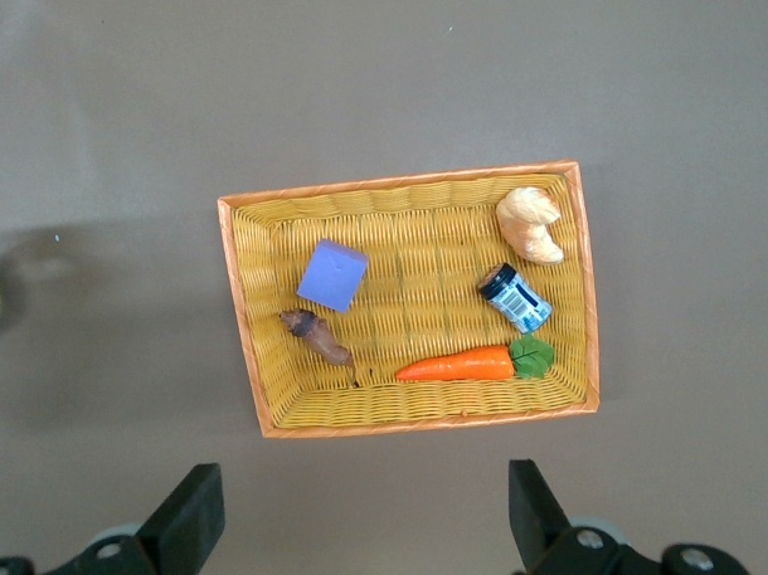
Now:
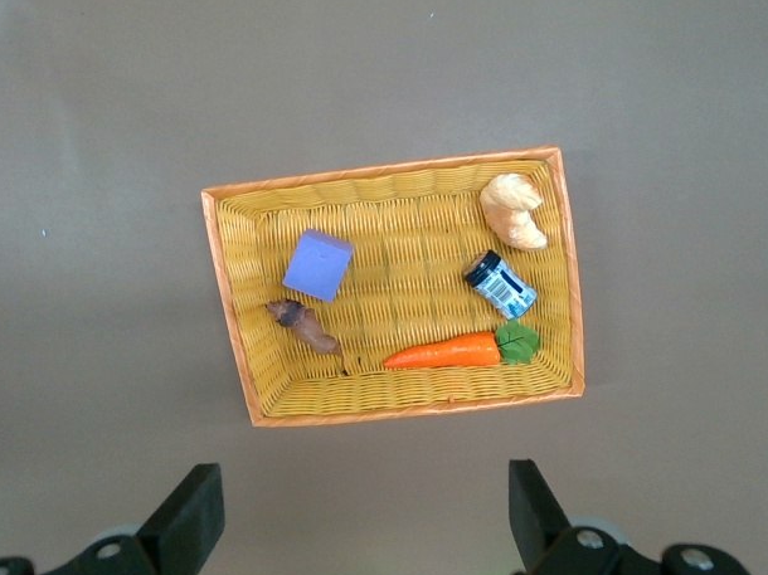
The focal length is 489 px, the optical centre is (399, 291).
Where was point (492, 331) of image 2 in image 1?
[506, 345]
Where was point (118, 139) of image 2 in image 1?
[135, 145]
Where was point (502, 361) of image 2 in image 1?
[516, 375]
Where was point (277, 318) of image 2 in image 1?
[290, 328]
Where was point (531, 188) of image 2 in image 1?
[549, 201]
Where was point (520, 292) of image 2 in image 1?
[535, 306]
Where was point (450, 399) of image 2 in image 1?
[462, 413]
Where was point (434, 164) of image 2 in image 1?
[453, 176]
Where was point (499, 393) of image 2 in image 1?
[512, 407]
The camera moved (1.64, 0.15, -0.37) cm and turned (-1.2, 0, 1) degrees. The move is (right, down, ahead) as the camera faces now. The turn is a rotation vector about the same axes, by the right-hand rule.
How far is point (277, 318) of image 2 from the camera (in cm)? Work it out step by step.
Match in image 1: (290, 328)
Lens distortion: small
With the camera's turn undone = (290, 328) rotated by (1.2, 0, -1) degrees = (291, 320)
Parallax in x = 291 - 277 = 14 px
Pixels from centre = 291 - 399 = -108 px
Depth = (focal length * move right - pixels from centre * move ahead) / parallax = (489 * 1.64 - (-108) * (-0.37)) / 14 = (801.96 - 39.96) / 14 = 762 / 14 = 54.4 cm
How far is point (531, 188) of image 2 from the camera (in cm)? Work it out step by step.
Match in image 1: (549, 201)
Lens distortion: small
With the camera's turn undone = (549, 201) rotated by (1.2, 0, -1) degrees = (548, 188)
Parallax in x = 548 - 531 = 17 px
Pixels from centre = 548 - 399 = 149 px
Depth = (focal length * move right - pixels from centre * move ahead) / parallax = (489 * 1.64 - 149 * (-0.37)) / 17 = (801.96 - (-55.13)) / 17 = 857.09 / 17 = 50.4 cm
